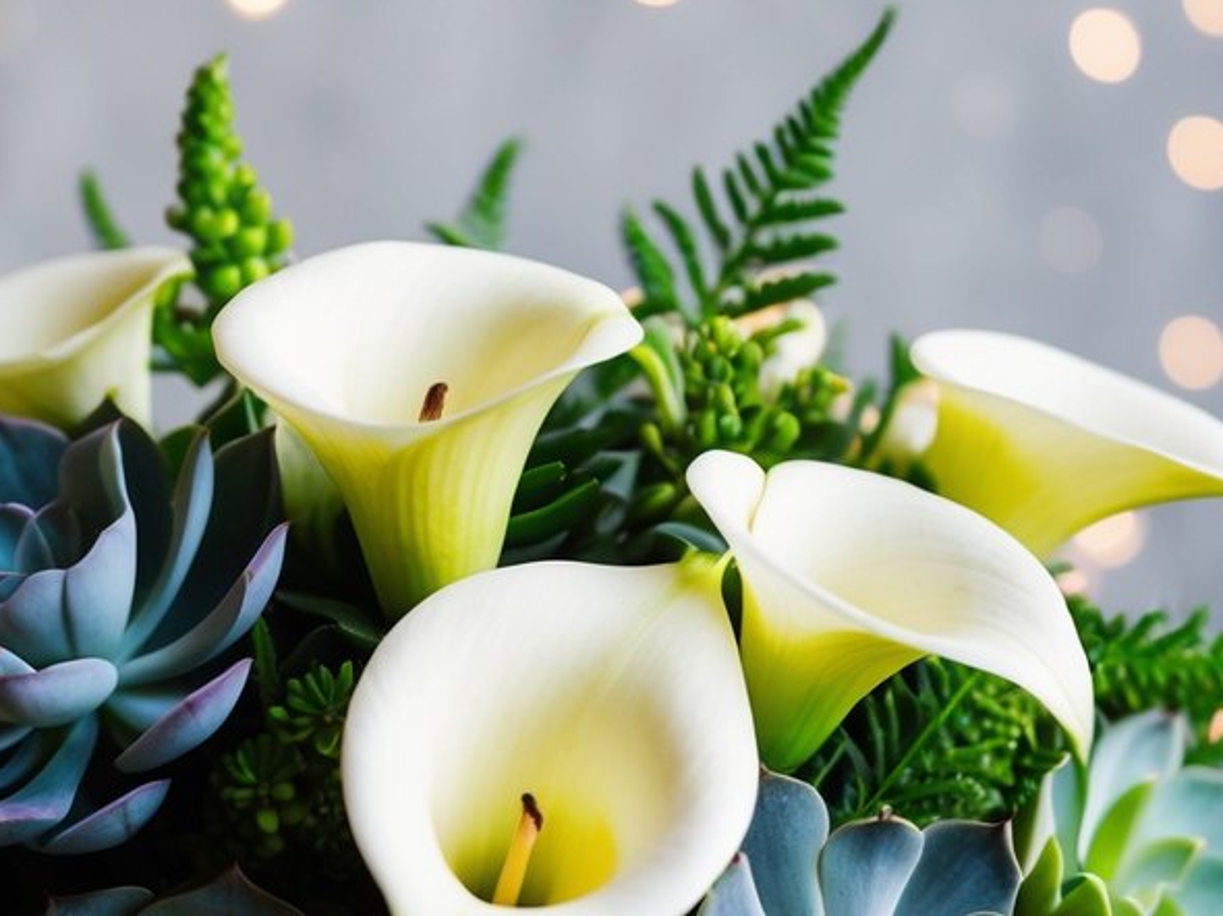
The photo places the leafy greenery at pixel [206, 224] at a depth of 83.5cm.
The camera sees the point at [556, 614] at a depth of 70.9cm.
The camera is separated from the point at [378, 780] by 67.9cm.
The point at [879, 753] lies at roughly 76.6cm from the camera.
